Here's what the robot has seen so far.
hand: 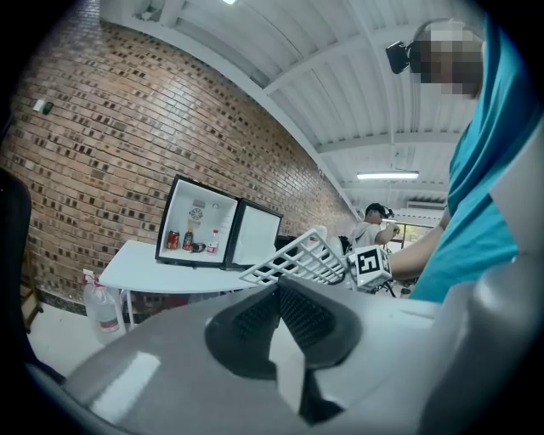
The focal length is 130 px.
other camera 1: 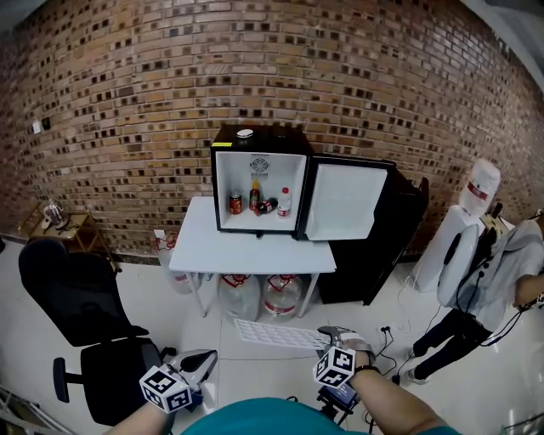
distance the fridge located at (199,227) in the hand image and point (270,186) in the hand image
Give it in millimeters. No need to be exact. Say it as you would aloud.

Eight hundred ninety-six millimetres

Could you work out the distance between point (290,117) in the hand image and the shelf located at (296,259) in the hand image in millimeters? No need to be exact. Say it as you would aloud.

Two thousand two hundred twenty-three millimetres

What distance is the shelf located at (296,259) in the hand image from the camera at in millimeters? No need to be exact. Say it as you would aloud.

Two hundred millimetres

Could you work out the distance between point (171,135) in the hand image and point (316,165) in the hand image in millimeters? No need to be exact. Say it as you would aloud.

Two thousand one hundred forty millimetres

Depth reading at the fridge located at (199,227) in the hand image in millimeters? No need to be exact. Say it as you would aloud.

Eight hundred twenty-three millimetres

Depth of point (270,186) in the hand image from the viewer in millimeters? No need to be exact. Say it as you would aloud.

One thousand four hundred forty-nine millimetres

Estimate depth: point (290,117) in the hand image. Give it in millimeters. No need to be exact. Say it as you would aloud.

One thousand six hundred ninety-nine millimetres

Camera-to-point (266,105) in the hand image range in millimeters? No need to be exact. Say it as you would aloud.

One thousand two hundred sixty-four millimetres

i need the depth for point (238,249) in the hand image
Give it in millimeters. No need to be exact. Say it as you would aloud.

Seven hundred seventy-eight millimetres

